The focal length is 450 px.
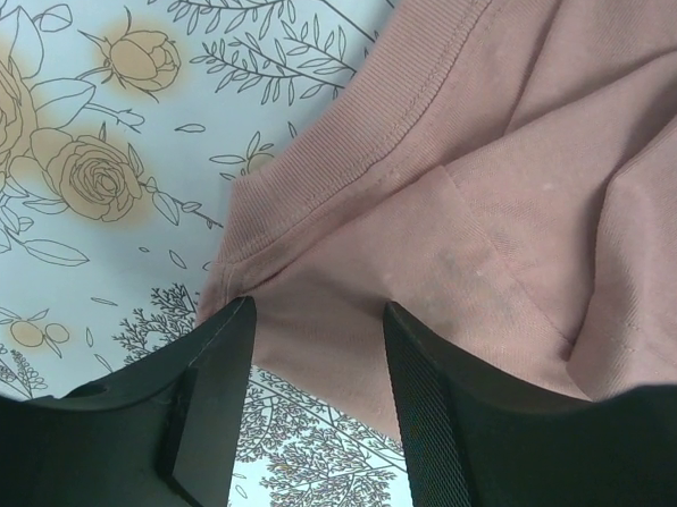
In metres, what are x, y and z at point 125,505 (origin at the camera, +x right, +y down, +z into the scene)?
(-0.030, 0.035, 0.060)

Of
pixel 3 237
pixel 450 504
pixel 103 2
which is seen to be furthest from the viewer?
pixel 3 237

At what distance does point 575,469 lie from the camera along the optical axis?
4.4cm

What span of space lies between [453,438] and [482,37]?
10.6 centimetres

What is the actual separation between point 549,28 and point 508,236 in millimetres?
60

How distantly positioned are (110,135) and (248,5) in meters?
0.06

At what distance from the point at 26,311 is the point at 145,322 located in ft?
0.14

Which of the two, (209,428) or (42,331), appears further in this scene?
(42,331)

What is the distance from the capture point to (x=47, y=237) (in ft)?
0.46

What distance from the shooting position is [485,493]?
6.3 cm

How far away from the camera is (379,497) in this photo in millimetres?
197

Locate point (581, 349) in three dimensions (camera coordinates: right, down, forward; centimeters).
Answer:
(8.1, 3.2, 15.2)

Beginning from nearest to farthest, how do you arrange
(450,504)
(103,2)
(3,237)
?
(450,504)
(103,2)
(3,237)

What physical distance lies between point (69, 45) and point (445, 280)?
0.13 metres

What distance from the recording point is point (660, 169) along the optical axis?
137 millimetres

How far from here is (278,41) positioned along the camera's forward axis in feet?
0.40

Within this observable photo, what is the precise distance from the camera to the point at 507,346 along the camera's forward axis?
0.16 meters

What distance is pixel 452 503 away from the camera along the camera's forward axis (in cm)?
7.3

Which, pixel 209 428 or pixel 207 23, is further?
pixel 207 23

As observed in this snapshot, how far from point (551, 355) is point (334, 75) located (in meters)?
0.12

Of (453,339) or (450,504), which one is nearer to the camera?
(450,504)

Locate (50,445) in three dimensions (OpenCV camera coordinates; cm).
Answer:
(-3.0, 2.0, 4.4)

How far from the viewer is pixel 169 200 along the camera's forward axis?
0.453 feet
